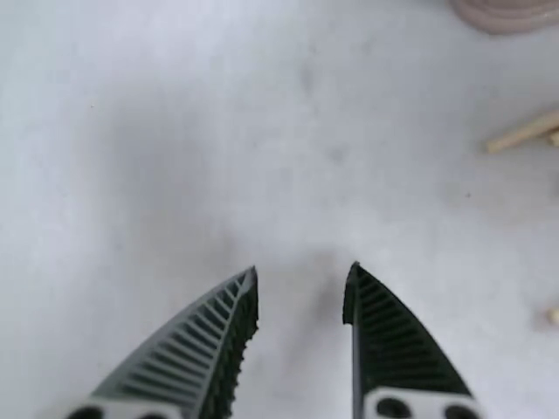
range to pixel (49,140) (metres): 0.18
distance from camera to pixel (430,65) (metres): 0.14
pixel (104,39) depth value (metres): 0.17
